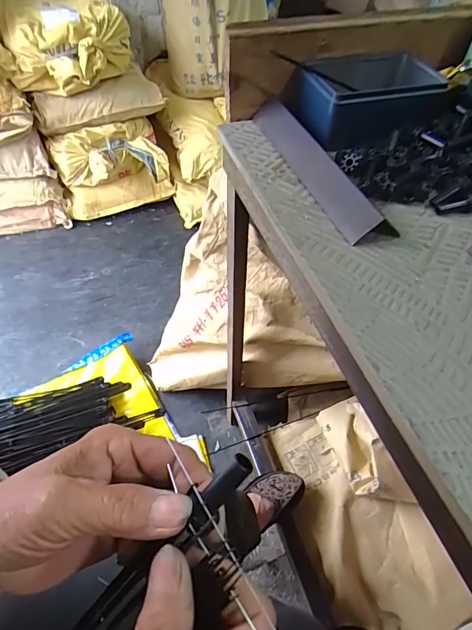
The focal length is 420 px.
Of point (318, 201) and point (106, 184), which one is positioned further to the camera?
point (106, 184)

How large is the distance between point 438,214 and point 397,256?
0.273 ft

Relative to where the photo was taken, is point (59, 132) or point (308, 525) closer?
point (308, 525)

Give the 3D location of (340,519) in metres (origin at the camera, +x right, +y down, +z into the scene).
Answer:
(0.209, 0.408, 0.839)

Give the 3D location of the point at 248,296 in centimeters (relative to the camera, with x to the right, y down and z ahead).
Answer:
(2.5, -3.6, 82.0)

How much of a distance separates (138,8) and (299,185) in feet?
5.65

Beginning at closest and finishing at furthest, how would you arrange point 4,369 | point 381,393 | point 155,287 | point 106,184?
point 381,393 → point 4,369 → point 155,287 → point 106,184

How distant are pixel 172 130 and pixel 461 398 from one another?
161.7 cm

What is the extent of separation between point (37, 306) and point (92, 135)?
62.8 centimetres

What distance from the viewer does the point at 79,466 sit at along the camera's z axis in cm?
19.8

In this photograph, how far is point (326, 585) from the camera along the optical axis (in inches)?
32.23

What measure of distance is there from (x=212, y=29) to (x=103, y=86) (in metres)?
0.41

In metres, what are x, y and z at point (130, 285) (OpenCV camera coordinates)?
(-0.369, -0.104, 1.464)

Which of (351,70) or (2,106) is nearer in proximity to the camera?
(351,70)

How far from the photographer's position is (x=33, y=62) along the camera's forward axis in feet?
4.19

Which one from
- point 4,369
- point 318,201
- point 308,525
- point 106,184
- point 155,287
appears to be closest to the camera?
point 318,201

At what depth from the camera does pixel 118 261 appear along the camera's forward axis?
4.961 feet

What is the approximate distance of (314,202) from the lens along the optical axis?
41.1 cm

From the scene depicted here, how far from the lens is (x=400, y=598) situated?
0.81 metres

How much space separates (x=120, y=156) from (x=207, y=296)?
0.92m

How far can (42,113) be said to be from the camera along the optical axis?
140.7 cm

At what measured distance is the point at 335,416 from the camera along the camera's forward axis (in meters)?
0.91

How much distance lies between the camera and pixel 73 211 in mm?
1628
